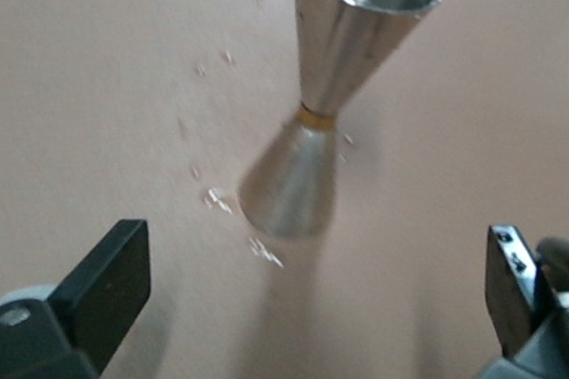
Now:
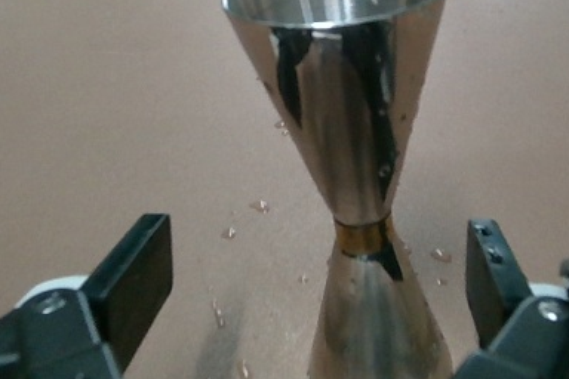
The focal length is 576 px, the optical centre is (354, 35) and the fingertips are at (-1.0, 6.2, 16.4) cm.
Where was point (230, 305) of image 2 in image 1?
[192, 122]
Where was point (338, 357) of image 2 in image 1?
[267, 185]
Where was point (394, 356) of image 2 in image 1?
[306, 197]
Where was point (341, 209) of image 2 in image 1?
[309, 98]
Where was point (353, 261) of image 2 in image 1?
[303, 132]
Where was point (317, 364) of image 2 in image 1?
[248, 184]
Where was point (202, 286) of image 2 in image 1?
[173, 101]
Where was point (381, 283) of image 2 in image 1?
[316, 153]
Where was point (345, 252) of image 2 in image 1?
[300, 124]
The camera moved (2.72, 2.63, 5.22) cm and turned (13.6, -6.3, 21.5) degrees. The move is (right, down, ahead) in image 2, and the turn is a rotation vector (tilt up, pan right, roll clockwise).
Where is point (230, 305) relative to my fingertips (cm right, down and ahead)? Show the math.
In image 1: (192, 122)
Lens distortion: small
Corrected for the turn = (192, 122) rotated by (-13.6, 6.3, -21.5) degrees = (319, 309)
Shift in x = 319 - 230 = 89 px
Pixels from centre = 319 - 354 = -35 px
Depth = (focal length · move right - pixels from centre · move ahead) / shift = (576 · 2.72 - (-35) · 5.22) / 89 = (1566.72 - (-182.7)) / 89 = 1749.42 / 89 = 19.7 cm
Right of the camera = (x - centre x) · depth / focal length = (230 - 354) · 19.7 / 576 = -4.2 cm
Down from the camera = (y - centre y) · depth / focal length = (305 - 35) · 19.7 / 576 = 9.2 cm
Offset = (right, down, depth) - fingertips = (-4.2, 9.2, 19.7) - (-1.0, 6.2, 16.4) = (-3.2, 3.0, 3.3) cm
Would the fingertips close on that exact spot? no
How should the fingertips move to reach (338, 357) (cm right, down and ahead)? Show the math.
In image 1: (267, 185)
Lens distortion: small
Corrected for the turn = (267, 185) rotated by (-13.6, 6.3, -21.5) degrees = (418, 352)
Shift in x = 418 - 338 = 80 px
Pixels from centre = 418 - 354 = 64 px
Depth = (focal length · move right - pixels from centre · move ahead) / shift = (576 · 2.72 - 64 · 5.22) / 80 = (1566.72 - 334.08) / 80 = 1232.64 / 80 = 15.4 cm
Right of the camera = (x - centre x) · depth / focal length = (338 - 354) · 15.4 / 576 = -0.4 cm
Down from the camera = (y - centre y) · depth / focal length = (357 - 35) · 15.4 / 576 = 8.6 cm
Offset = (right, down, depth) - fingertips = (-0.4, 8.6, 15.4) - (-1.0, 6.2, 16.4) = (0.6, 2.4, -1.0) cm
Would the fingertips close on that exact spot? no
